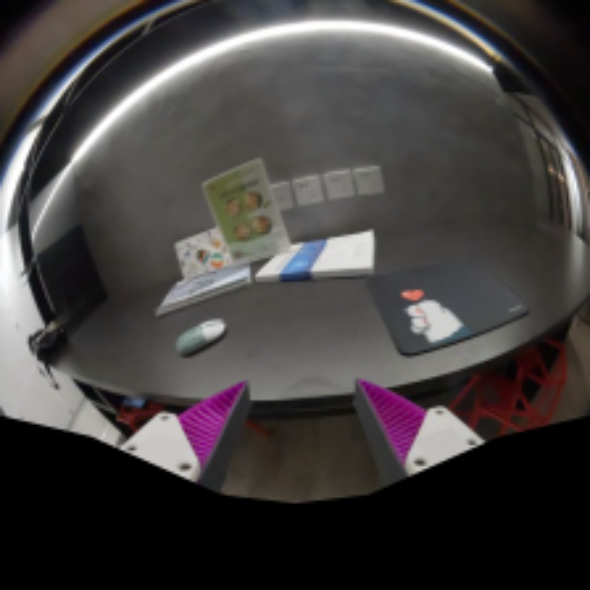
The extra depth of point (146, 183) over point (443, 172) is 4.2 in.
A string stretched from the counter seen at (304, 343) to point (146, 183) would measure 35.0 in.
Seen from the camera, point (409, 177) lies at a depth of 25.0 in.
